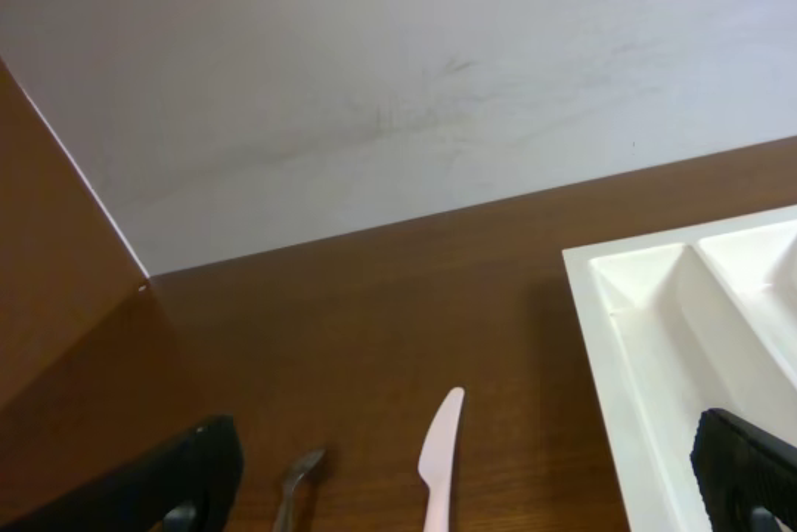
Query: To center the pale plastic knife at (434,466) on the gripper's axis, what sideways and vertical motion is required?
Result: Left by 2.2 centimetres; down by 16.4 centimetres.
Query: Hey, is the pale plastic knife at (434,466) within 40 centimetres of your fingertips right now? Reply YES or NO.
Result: YES.
